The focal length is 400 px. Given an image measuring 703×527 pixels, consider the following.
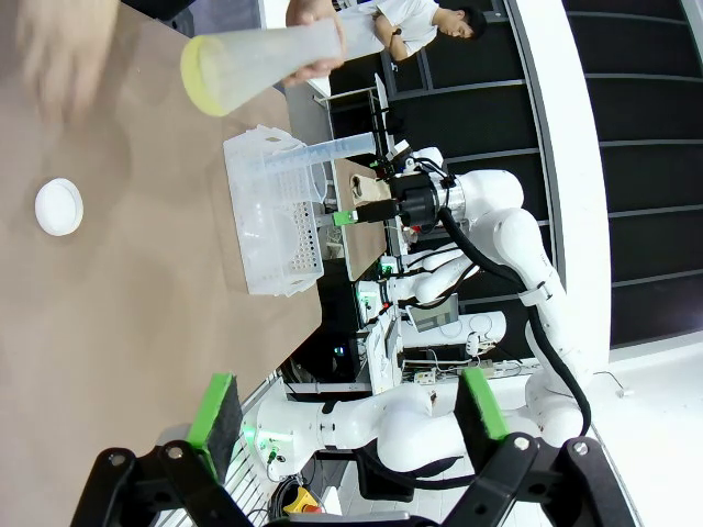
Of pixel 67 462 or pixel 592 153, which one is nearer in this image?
pixel 67 462

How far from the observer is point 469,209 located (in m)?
0.68

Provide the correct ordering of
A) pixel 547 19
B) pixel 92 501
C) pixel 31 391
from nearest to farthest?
pixel 92 501 < pixel 31 391 < pixel 547 19

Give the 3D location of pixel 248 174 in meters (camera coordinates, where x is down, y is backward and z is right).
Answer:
(-0.158, -0.622, -0.165)

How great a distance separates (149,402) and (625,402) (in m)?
4.52

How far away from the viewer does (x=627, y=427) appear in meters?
2.99

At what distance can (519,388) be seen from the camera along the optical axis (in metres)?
4.27

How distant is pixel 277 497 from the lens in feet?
2.88

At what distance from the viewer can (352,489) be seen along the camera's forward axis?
2.93m

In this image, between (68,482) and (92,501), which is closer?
(92,501)

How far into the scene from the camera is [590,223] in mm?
3922

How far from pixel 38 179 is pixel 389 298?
1.83 metres

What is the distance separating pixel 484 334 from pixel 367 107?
3156 mm

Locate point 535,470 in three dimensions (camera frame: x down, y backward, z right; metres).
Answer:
(0.057, -0.094, 0.053)

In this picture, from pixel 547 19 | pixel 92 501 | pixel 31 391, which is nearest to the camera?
pixel 92 501

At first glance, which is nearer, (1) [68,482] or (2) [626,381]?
(1) [68,482]

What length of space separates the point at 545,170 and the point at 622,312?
2011 millimetres

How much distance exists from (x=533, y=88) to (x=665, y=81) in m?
1.83

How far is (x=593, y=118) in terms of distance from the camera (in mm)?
3664

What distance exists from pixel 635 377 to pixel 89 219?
202.20 inches

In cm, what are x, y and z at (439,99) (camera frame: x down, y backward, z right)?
(-200.6, -427.5, 105.1)

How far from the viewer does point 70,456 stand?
0.894 ft

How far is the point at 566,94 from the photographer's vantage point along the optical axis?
3670 mm
